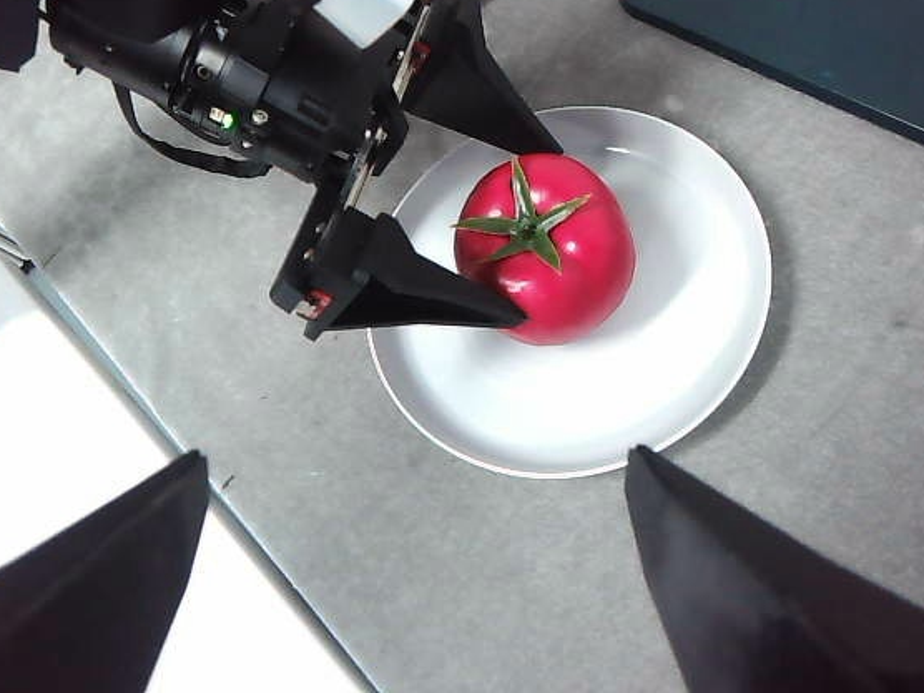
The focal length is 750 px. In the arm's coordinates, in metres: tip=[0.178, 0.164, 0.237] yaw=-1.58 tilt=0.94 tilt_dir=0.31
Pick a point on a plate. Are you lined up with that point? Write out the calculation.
Plate: at (520, 409)
Spot straight below the gripper: (627, 609)
Gap right in the image ≈ -0.036 m
Gap up in the image ≈ 0.084 m
Image right, in the arm's axes = (cos(yaw), sin(yaw)) = (cos(-1.58), sin(-1.58)) = (-0.009, -1.000)
Image up, in the arm's axes = (-sin(yaw), cos(yaw)) = (1.000, -0.009)
Move = gap right * image right + gap up * image up = -0.036 * (-0.009, -1.000) + 0.084 * (1.000, -0.009) = (0.084, 0.035) m
Goal = tip + move = (0.178, 0.164) + (0.084, 0.035) = (0.262, 0.199) m
Length of the move = sqrt(0.084^2 + 0.035^2) = 0.091 m
Lined up (within 0.02 m)? 0.091 >= 0.02, so no
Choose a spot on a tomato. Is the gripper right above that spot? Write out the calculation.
Tomato: at (542, 231)
Spot straight below the gripper: (627, 609)
Gap right in the image ≈ -0.003 m
Gap up in the image ≈ 0.126 m
Image right, in the arm's axes = (cos(yaw), sin(yaw)) = (cos(-1.58), sin(-1.58)) = (-0.009, -1.000)
Image up, in the arm's axes = (-sin(yaw), cos(yaw)) = (1.000, -0.009)
Move = gap right * image right + gap up * image up = -0.003 * (-0.009, -1.000) + 0.126 * (1.000, -0.009) = (0.126, 0.002) m
Goal = tip + move = (0.178, 0.164) + (0.126, 0.002) = (0.304, 0.166) m
Length of the move = sqrt(0.126^2 + 0.002^2) = 0.126 m
Lined up (within 0.02 m)? 0.126 >= 0.02, so no
